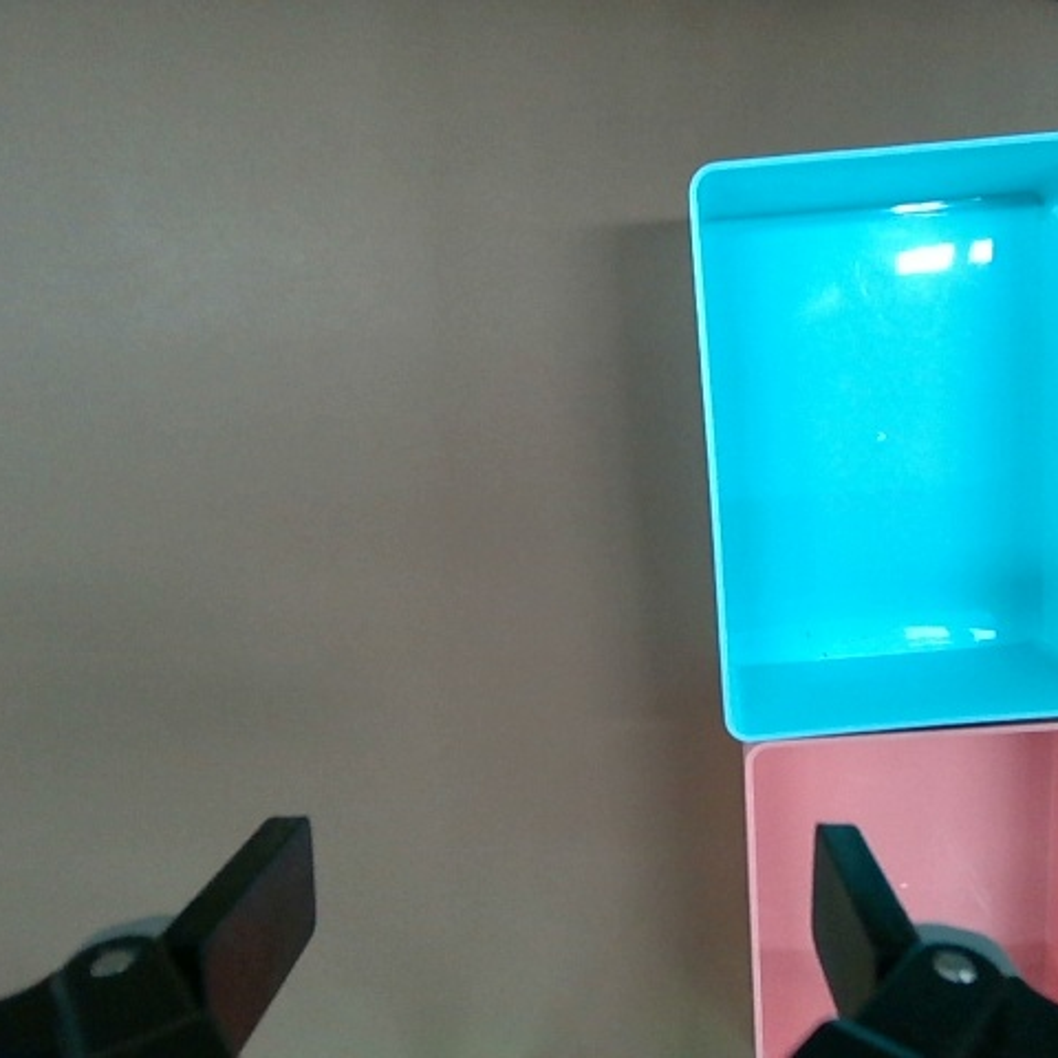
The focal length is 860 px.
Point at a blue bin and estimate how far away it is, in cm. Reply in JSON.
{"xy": [926, 314], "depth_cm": 55.3}
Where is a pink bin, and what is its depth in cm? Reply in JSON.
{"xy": [1006, 832], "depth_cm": 61.1}
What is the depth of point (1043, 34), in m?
0.524
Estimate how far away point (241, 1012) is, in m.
0.122
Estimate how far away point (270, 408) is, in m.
0.571
